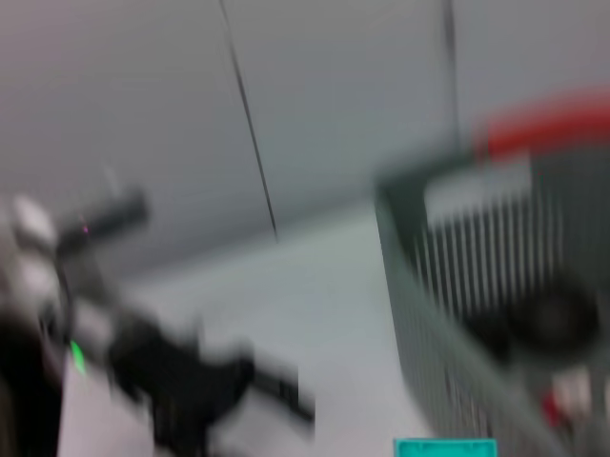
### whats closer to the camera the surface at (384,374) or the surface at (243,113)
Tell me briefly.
The closer one is the surface at (384,374).

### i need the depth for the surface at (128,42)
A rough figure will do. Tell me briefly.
78cm.

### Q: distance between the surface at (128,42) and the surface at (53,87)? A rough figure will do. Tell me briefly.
The distance is about 12cm.

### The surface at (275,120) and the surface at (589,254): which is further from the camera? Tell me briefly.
The surface at (275,120) is the farther one.

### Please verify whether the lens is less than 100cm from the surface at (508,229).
Yes.

